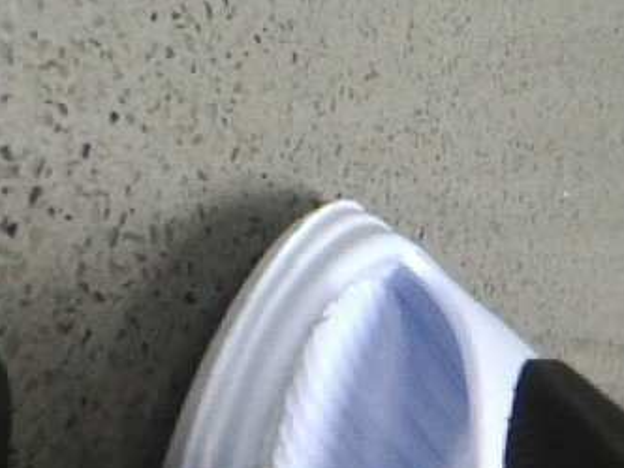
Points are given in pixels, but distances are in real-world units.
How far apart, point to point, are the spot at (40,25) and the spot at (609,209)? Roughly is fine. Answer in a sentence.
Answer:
The real-world distance between the spot at (40,25) and the spot at (609,209) is approximately 11 inches.
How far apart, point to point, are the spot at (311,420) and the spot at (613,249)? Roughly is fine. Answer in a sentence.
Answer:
The real-world distance between the spot at (311,420) and the spot at (613,249) is approximately 9 inches.
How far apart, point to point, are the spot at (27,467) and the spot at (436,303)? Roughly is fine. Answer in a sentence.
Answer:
The real-world distance between the spot at (27,467) and the spot at (436,303) is approximately 3 inches.
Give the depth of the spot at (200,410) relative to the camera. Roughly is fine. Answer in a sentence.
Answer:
The depth of the spot at (200,410) is 5 inches.
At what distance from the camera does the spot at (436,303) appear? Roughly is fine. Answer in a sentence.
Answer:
From the viewpoint of this photo, the spot at (436,303) is 7 inches away.
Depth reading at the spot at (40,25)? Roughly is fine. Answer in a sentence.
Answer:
Seen from the camera, the spot at (40,25) lies at a depth of 5 inches.
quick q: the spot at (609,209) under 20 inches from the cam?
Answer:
yes
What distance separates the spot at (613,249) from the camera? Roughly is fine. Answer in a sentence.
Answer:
Relative to the camera, the spot at (613,249) sits at a depth of 15 inches.
